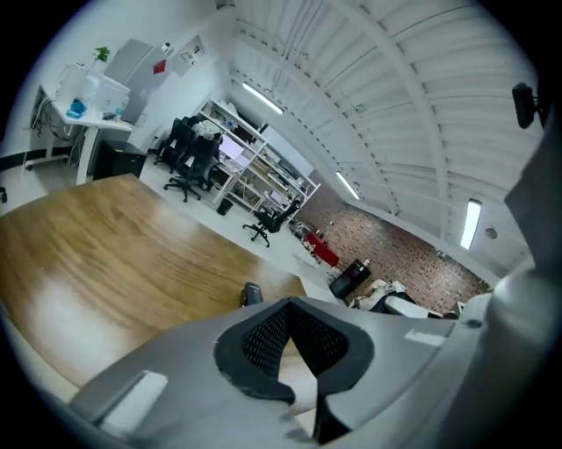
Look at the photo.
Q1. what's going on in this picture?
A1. a gripper is held over a wooden tabletop in a workshop-like office with desks, black chairs, shelves and a brick wall.

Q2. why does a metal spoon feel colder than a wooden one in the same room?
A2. metal conducts heat away from your hand faster than wood does.

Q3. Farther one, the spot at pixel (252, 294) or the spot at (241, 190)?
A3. The spot at (241, 190) is farther.

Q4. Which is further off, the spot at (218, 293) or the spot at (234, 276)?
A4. The spot at (234, 276) is the more distant one.

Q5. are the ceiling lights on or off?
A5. on

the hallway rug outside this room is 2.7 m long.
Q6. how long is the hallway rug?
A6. the hallway rug is 2.7 m long.

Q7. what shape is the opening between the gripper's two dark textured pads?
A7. like a v or wedge

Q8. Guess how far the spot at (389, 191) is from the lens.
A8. I'd say 2.47 m.

